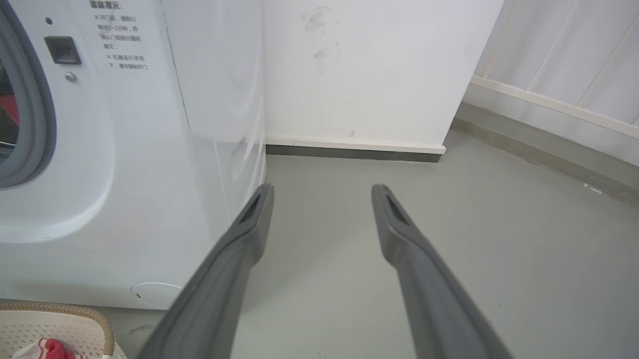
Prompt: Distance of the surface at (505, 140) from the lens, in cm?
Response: 112.6 centimetres

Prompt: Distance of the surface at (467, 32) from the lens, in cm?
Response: 72.9 centimetres

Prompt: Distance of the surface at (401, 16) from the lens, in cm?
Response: 69.7 centimetres

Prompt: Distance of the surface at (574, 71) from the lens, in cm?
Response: 107.2 centimetres

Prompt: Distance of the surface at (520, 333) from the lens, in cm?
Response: 50.0 centimetres

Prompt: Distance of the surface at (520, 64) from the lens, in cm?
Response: 118.1 centimetres

